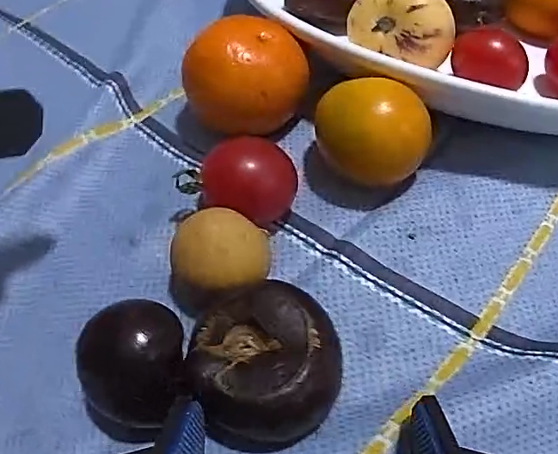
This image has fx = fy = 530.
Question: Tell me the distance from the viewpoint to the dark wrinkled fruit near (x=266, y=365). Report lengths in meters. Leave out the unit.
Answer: 0.119

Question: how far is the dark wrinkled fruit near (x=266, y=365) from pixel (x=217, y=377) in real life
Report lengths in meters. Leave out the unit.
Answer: 0.012

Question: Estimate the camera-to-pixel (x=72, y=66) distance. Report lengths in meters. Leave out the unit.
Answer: 0.246

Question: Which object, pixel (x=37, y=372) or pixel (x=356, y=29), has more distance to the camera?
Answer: pixel (x=356, y=29)

